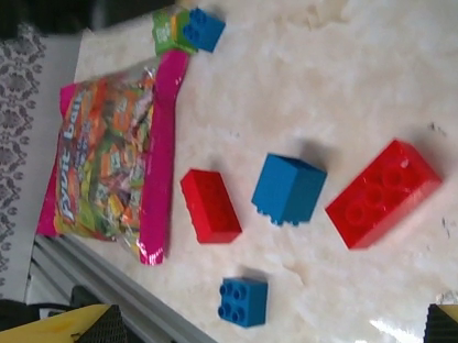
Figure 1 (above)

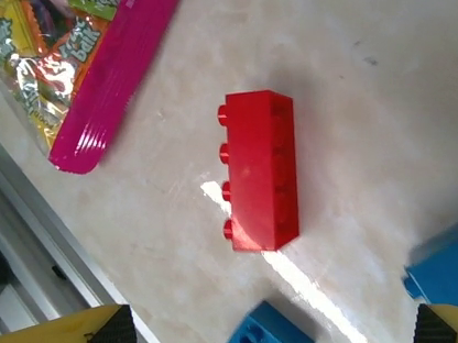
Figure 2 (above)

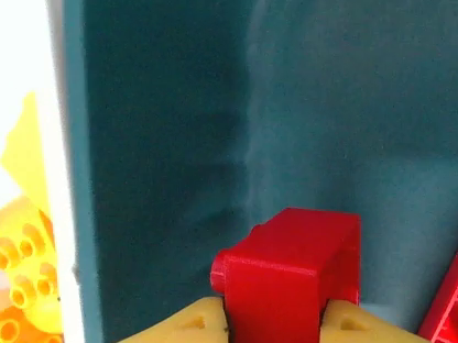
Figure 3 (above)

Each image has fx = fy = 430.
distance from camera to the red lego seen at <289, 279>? 0.076 metres
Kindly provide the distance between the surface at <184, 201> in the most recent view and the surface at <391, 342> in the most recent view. 0.068 metres
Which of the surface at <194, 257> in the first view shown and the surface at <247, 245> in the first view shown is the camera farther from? the surface at <194, 257> in the first view shown
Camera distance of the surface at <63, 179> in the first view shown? 0.537 metres
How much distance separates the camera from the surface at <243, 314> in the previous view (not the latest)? 0.210 metres
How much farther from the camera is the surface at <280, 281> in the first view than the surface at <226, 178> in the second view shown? 0.111 metres
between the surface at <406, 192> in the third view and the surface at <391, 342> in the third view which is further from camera the surface at <406, 192> in the third view
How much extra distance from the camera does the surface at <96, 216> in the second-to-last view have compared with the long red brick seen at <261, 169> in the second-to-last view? 0.077 metres
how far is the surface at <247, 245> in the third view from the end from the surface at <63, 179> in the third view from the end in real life 0.284 metres
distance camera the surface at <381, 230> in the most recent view 0.131 metres
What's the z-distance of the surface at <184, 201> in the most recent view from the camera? 0.122 metres
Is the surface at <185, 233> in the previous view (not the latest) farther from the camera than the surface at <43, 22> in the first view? yes
